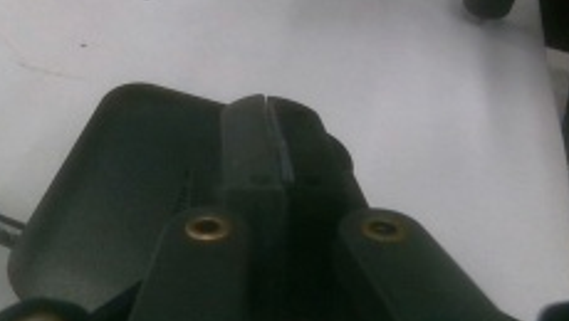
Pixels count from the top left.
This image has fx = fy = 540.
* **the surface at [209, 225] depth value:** 74 mm.
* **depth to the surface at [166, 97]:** 124 mm.
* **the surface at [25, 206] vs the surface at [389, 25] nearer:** The surface at [25, 206].
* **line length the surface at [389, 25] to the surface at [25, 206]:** 191 mm.
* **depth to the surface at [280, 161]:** 87 mm.
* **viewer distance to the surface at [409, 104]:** 235 mm.
